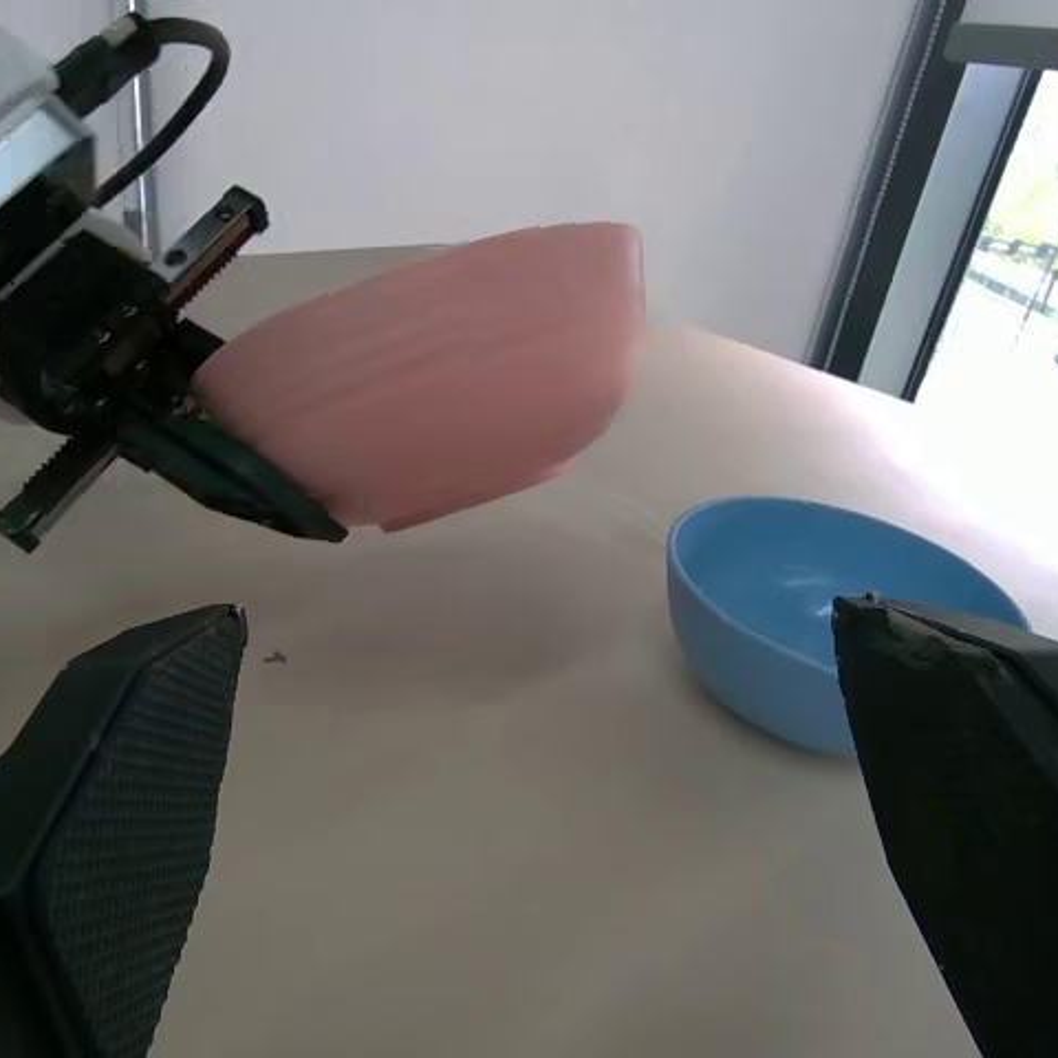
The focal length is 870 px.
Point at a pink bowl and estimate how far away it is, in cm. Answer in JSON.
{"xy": [437, 386], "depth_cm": 23.0}
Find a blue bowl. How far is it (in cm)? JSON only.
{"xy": [761, 567], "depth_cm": 36.8}
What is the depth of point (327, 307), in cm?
22.2
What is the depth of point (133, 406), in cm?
25.7
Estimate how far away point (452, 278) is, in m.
0.221
